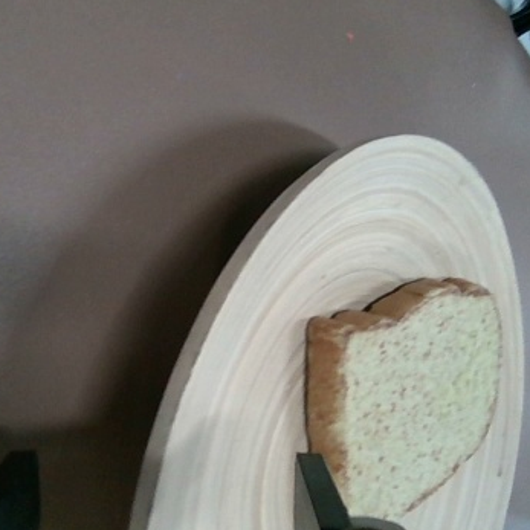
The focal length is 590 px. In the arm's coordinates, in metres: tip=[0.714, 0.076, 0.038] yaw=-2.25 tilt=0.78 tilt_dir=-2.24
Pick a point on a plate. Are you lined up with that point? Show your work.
Plate: at (391, 211)
Going straight down, the gripper lands at: (153, 494)
Error right in the picture ≈ 0.143 m
Error up in the picture ≈ 0.081 m
Picture right, in the arm's axes = (cos(yaw), sin(yaw)) = (cos(-2.25), sin(-2.25)) = (-0.628, -0.778)
Picture up, in the arm's axes = (-sin(yaw), cos(yaw)) = (0.778, -0.628)
Move = error right · picture right + error up · picture up = 0.143 · (-0.628, -0.778) + 0.081 · (0.778, -0.628) = (-0.027, -0.162) m
Goal = tip + move = (0.714, 0.076) + (-0.027, -0.162) = (0.687, -0.086) m
Distance to move = √((-0.027)² + (-0.162)²) = 0.164 m
Lined up (within 0.02 m)? 0.164 ≥ 0.02, so no
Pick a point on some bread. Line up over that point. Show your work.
Bread: at (402, 371)
Going straight down, the gripper lands at: (153, 494)
Error right in the picture ≈ 0.151 m
Error up in the picture ≈ 0.007 m
Picture right, in the arm's axes = (cos(yaw), sin(yaw)) = (cos(-2.25), sin(-2.25)) = (-0.628, -0.778)
Picture up, in the arm's axes = (-sin(yaw), cos(yaw)) = (0.778, -0.628)
Move = error right · picture right + error up · picture up = 0.151 · (-0.628, -0.778) + 0.007 · (0.778, -0.628) = (-0.089, -0.122) m
Goal = tip + move = (0.714, 0.076) + (-0.089, -0.122) = (0.625, -0.046) m
Distance to move = √((-0.089)² + (-0.122)²) = 0.151 m
Lined up already (within 0.02 m)? 0.151 ≥ 0.02, so no
